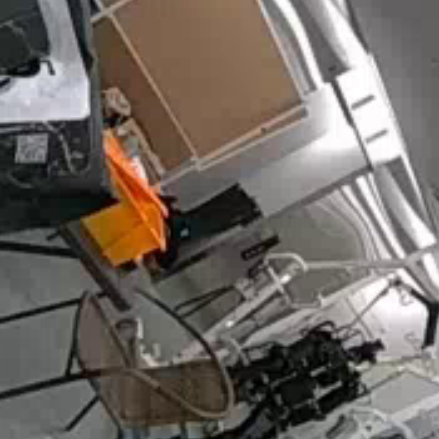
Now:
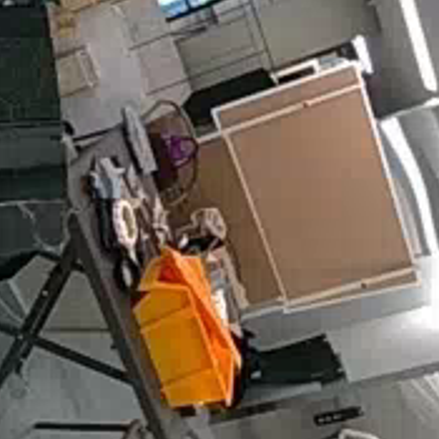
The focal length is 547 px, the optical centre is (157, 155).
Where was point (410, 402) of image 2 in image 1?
[317, 220]
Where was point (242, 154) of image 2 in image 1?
[129, 29]
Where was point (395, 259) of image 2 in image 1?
[287, 100]
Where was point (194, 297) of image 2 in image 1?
[114, 166]
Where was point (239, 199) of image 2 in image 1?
[135, 73]
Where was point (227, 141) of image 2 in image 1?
[112, 20]
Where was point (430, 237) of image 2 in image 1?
[314, 73]
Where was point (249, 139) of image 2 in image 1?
[133, 13]
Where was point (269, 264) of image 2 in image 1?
[176, 129]
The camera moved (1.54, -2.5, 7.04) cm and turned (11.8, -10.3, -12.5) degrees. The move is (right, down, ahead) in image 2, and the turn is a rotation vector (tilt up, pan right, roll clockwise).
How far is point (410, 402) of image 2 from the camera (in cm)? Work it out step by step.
In image 1: (317, 220)
Lens distortion: small
Corrected for the turn = (317, 220) rotated by (-11.8, 10.3, 12.5) degrees = (409, 398)
Disparity in y = 398 - 402 = -4 px, too small to triangulate
Depth by eye ≈ 453.1 cm
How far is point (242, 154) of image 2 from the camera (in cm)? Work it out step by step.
In image 1: (129, 29)
Lens distortion: small
Corrected for the turn = (129, 29) rotated by (-11.8, 10.3, 12.5) degrees = (242, 150)
Disparity in y = 150 - 154 = -4 px, too small to triangulate
Depth by eye ≈ 356.0 cm
